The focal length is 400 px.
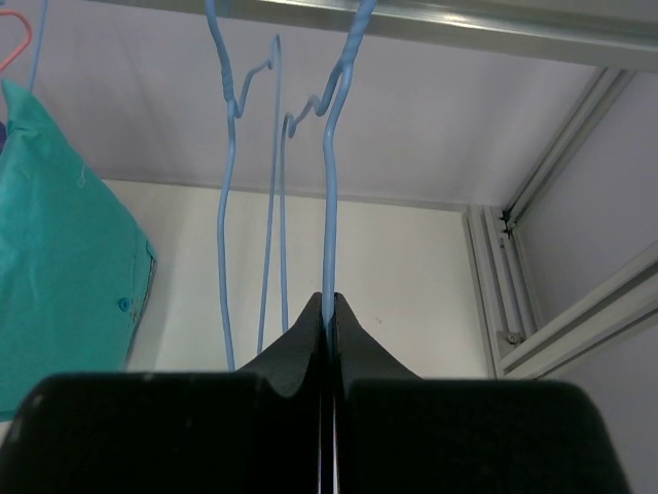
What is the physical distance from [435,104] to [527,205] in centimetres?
28.0

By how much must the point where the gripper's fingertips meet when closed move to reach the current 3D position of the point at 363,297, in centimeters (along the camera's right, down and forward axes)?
(4.7, 5.7, 47.2)

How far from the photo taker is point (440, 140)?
641 millimetres

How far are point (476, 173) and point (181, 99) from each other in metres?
0.49

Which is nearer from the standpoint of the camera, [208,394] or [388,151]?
[208,394]

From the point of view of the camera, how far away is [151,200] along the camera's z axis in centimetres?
69.8

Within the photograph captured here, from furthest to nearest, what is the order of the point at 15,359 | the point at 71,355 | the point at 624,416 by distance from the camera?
the point at 624,416 > the point at 71,355 > the point at 15,359

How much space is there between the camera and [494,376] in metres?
0.56

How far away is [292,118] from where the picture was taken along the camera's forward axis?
1.974ft

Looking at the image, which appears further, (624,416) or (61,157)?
(624,416)

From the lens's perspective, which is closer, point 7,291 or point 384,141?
point 7,291

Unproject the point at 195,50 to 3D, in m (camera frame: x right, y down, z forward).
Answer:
(-0.183, -0.263, 0.528)

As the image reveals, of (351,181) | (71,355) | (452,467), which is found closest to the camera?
(452,467)

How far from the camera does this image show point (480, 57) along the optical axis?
1.728ft

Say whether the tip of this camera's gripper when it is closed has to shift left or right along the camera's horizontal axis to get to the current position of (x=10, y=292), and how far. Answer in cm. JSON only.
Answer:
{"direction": "left", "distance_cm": 26.4}

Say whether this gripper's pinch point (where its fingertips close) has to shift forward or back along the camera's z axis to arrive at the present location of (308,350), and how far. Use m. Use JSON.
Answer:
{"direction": "back", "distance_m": 0.060}

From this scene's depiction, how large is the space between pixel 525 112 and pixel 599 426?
659 millimetres

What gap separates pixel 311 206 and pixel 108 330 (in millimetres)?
385

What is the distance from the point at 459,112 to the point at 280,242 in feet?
1.12

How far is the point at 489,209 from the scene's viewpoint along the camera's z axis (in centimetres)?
69.7

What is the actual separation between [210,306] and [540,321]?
1.649ft

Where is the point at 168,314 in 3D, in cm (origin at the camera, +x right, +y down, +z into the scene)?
(-24.2, 9.4, 58.4)

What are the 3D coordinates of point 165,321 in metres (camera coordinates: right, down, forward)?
(-0.244, 0.103, 0.578)

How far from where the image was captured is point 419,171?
2.290 feet

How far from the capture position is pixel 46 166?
363 millimetres

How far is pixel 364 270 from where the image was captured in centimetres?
65.0

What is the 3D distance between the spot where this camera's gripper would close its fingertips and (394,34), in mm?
113
